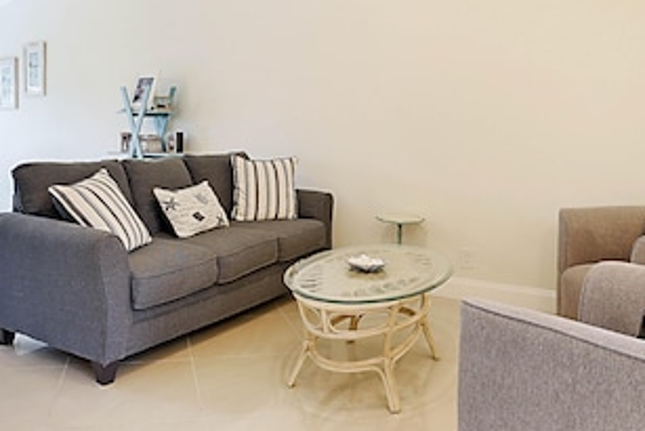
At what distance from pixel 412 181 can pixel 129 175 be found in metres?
1.96

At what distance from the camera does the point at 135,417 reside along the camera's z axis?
2544mm

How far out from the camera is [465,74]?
4.06 m

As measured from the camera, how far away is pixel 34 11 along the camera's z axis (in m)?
6.03

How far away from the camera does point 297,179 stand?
187 inches

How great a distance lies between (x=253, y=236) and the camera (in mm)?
3662

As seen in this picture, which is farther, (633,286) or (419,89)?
(419,89)

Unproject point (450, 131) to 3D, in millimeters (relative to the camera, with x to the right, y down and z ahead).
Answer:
(849, -590, 4162)

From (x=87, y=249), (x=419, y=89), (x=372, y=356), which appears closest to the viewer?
(x=87, y=249)

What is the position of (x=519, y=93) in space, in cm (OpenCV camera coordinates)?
(124, -80, 395)

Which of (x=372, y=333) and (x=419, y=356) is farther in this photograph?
(x=419, y=356)

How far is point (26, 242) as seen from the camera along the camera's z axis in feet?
9.53

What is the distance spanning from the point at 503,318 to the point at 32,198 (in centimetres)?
253

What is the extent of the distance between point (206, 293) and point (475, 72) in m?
2.26

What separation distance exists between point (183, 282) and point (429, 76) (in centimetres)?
222

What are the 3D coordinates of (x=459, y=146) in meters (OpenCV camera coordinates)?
(0.90, -0.49, 4.16)

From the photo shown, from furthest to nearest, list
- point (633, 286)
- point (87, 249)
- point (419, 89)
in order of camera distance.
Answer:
point (419, 89) > point (87, 249) > point (633, 286)

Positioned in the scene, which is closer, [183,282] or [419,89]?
[183,282]

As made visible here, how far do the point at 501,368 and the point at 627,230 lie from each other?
220 centimetres

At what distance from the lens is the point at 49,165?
10.6 ft

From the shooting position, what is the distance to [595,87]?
3.80 meters

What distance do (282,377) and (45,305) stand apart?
1211mm

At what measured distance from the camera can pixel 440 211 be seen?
14.0 ft
